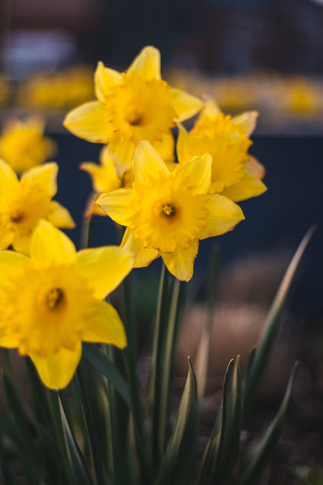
[request] Say how far the yellow petal @ (104, 268) is from the green leaf @ (271, 326).
[reply] approximately 197 millimeters
[request] Estimate how far from the lens the yellow petal @ (104, 268) is.
[reply] approximately 258 millimeters
[request] Would the yellow petal @ (104, 268) make it through a 40 millimeters-wide passage?
[reply] yes
[request] I'm curious how wide the green leaf @ (271, 326) is.
[reply] approximately 11 millimeters
[request] Tell me how far into the scene the green leaf @ (271, 326) sits, measured from the camera.
[reply] approximately 407 millimeters
